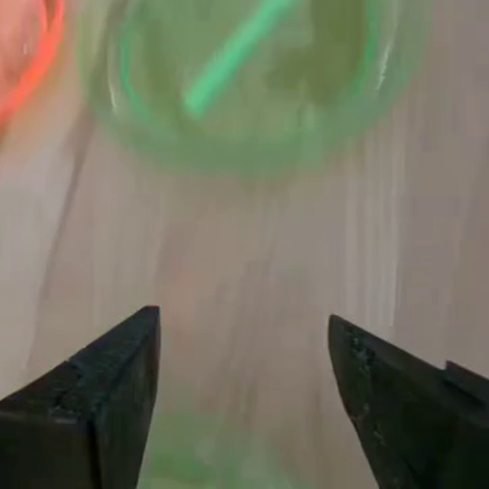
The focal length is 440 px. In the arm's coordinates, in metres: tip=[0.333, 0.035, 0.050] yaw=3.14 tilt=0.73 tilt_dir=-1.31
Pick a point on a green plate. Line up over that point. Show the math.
Green plate: at (238, 83)
Where the gripper would land: (261, 348)
Offset right in the picture ≈ -0.004 m
Offset up in the picture ≈ 0.118 m
Picture right, in the arm's axes = (cos(yaw), sin(yaw)) = (cos(3.14), sin(3.14)) = (-1.000, 0.002)
Picture up, in the arm's axes = (-sin(yaw), cos(yaw)) = (-0.002, -1.000)
Move = offset right × picture right + offset up × picture up = -0.004 × (-1.000, 0.002) + 0.118 × (-0.002, -1.000) = (0.004, -0.118) m
Target = tip + move = (0.333, 0.035) + (0.004, -0.118) = (0.337, -0.083) m
Length of the move = √(0.004² + (-0.118)²) = 0.118 m
Lined up already (within 0.02 m)? 0.118 ≥ 0.02, so no
